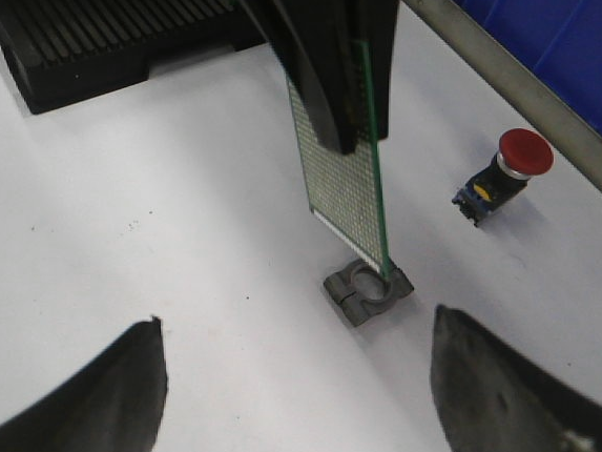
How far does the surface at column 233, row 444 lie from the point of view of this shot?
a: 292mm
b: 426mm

a

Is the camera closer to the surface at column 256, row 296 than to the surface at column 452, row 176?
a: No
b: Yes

b

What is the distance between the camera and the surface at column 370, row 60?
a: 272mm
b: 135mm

b

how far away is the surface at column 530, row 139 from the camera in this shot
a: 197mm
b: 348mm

b

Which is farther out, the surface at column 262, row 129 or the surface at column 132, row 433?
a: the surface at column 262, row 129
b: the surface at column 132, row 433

a

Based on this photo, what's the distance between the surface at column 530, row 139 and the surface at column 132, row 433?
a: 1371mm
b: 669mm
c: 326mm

c

